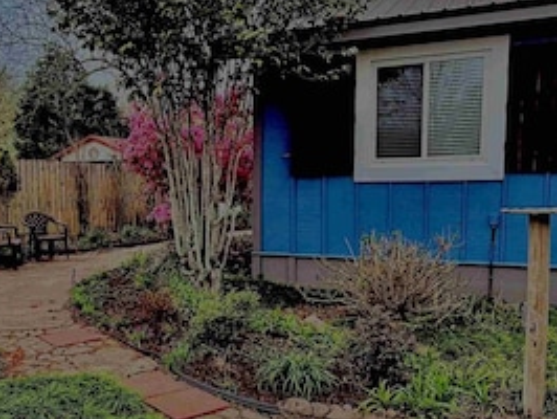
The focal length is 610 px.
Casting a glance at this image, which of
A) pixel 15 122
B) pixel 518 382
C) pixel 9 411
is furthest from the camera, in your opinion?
pixel 15 122

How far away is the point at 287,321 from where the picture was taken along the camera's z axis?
507cm

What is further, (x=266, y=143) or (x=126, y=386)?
(x=266, y=143)

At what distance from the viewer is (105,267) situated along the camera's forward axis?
8.90 m

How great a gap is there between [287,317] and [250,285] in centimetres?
151

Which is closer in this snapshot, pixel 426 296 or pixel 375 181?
pixel 426 296

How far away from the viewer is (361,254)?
20.4ft

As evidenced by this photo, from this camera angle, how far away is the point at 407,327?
469 centimetres

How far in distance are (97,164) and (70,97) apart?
11468 millimetres

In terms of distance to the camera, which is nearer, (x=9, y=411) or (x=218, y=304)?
(x=9, y=411)

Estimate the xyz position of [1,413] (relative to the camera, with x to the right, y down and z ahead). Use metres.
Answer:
(-1.56, 1.14, 3.20)

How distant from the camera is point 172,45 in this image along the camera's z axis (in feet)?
18.7

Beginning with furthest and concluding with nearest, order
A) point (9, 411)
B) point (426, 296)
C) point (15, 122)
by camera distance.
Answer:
1. point (15, 122)
2. point (426, 296)
3. point (9, 411)

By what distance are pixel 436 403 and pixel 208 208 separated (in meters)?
3.21

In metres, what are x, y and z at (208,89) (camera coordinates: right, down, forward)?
(-0.72, -1.16, 6.04)

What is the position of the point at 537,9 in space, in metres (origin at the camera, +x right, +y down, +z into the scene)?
(2.17, -1.70, 5.72)

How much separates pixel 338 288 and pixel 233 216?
1372 mm

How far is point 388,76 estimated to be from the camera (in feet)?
20.8

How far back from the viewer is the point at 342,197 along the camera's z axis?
6671 mm

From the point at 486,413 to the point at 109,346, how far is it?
2.91 meters

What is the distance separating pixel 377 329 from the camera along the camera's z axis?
4.05m

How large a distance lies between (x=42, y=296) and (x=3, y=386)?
3369mm

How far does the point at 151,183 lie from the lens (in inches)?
379
